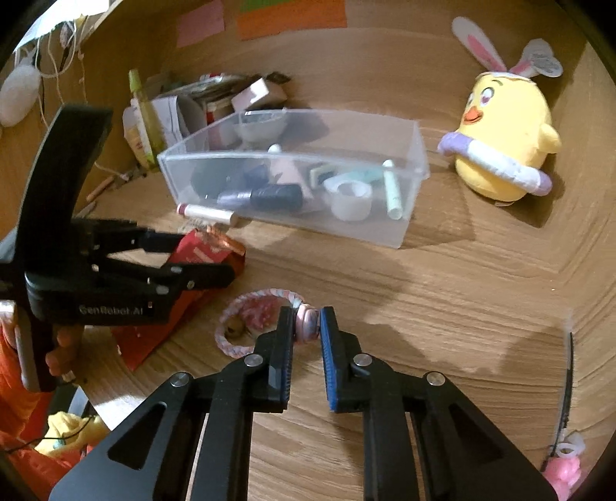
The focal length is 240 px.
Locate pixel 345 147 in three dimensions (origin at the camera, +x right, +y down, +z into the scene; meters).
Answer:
(0.055, -0.145, 0.292)

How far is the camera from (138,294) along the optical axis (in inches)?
3.61

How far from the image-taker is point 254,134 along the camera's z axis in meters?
0.32

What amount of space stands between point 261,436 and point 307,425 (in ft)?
0.09

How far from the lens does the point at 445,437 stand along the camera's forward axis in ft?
0.13

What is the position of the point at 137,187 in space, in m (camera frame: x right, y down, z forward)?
(-0.305, -0.124, 0.345)

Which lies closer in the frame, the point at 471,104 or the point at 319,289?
the point at 319,289

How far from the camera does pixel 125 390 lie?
0.380 ft

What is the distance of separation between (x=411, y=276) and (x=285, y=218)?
12.1 centimetres

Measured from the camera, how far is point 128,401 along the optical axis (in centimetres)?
11.0

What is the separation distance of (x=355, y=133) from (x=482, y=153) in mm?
160

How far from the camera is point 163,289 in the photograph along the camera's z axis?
10.3 cm

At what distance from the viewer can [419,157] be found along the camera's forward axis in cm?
16.8

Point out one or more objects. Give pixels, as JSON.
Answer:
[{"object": "pink-and-white braided bracelet", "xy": [261, 308]}, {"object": "yellow chick plush", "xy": [504, 146]}, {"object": "pink charm", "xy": [563, 473]}]

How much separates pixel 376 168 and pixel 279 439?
6.91 inches

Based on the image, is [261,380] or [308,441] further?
[308,441]

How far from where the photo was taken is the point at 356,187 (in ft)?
0.54

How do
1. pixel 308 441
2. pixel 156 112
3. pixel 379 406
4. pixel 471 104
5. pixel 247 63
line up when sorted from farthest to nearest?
pixel 247 63 → pixel 156 112 → pixel 471 104 → pixel 308 441 → pixel 379 406
